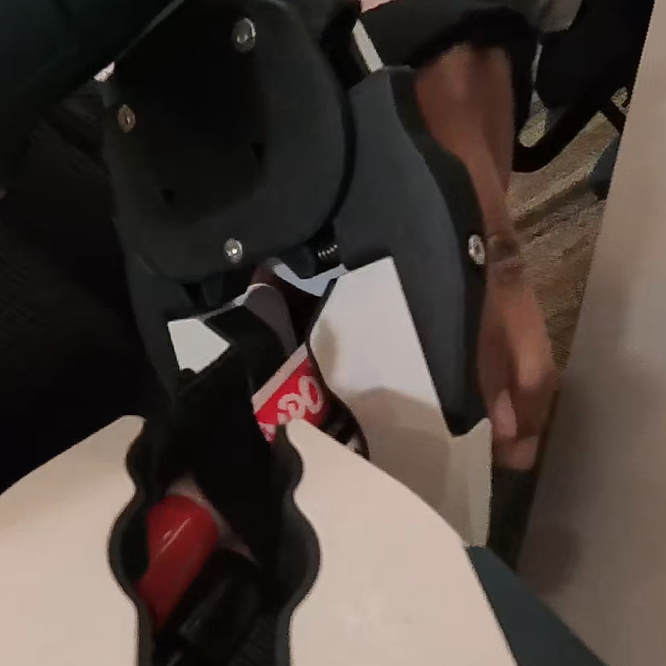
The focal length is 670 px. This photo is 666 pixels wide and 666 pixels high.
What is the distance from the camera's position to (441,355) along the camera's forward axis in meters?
0.146

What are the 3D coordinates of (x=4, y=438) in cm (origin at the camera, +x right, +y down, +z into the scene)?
(-13.6, 4.3, 25.7)

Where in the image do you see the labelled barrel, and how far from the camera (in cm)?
(291, 400), 16.0 cm

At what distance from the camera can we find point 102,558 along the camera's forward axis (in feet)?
0.273

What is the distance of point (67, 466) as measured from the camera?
10.3 cm

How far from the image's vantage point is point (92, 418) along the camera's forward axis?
289 millimetres

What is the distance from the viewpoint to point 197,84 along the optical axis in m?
0.156

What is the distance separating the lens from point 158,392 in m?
0.316

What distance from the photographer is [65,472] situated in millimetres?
102

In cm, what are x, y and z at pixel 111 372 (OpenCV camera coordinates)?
(-10.3, 1.8, 30.1)

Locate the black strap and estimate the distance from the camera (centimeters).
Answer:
[217, 418], 12.8 centimeters

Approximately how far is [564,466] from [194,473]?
119 mm

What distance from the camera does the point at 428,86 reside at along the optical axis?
17.7 centimetres
